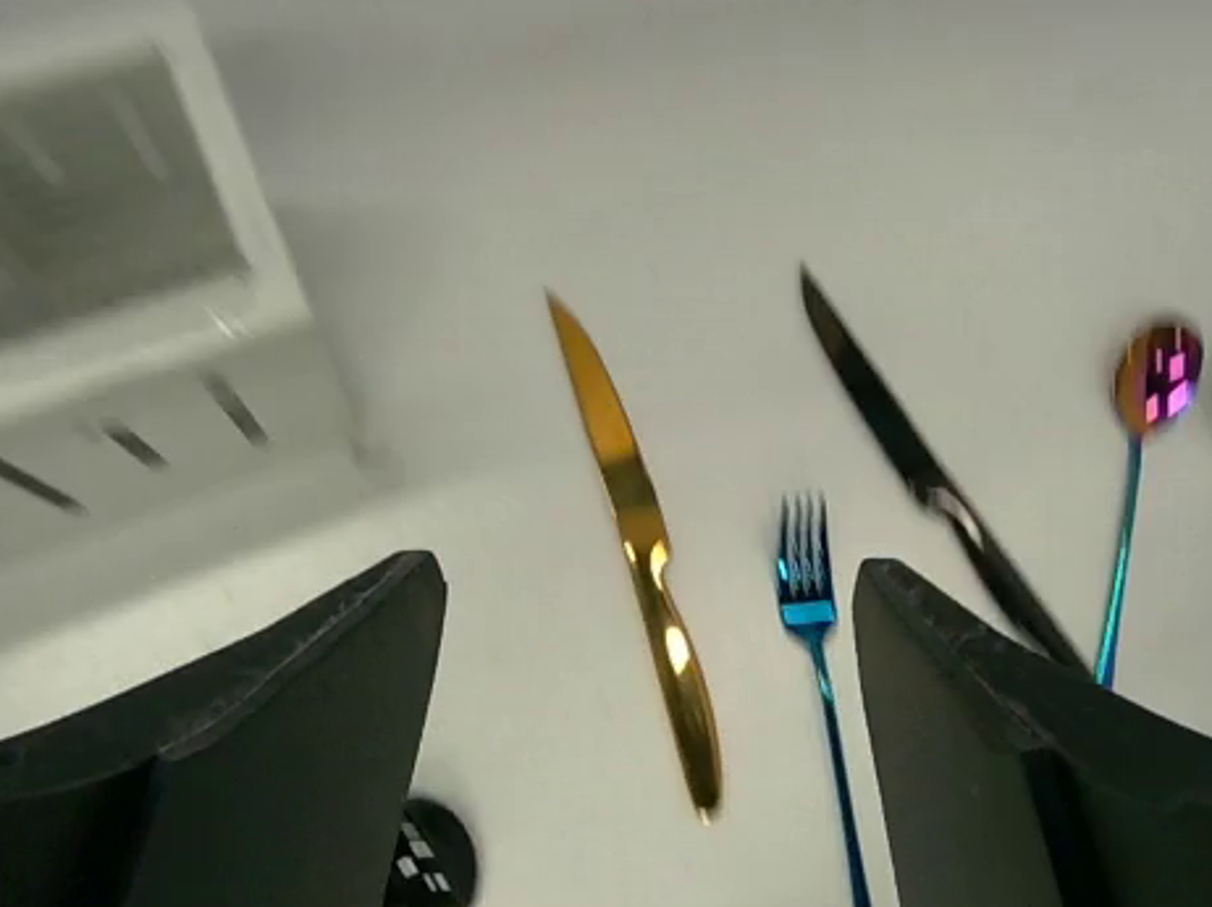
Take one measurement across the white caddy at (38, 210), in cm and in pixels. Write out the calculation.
Real span: about 16.2 cm
Edges: (3, 38), (103, 529)
Span in pixels = sqrt((103 - 3)^2 + (529 - 38)^2) = 501 px
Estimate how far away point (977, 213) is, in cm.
47.7
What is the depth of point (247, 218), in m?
0.277
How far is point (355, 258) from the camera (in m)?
0.414
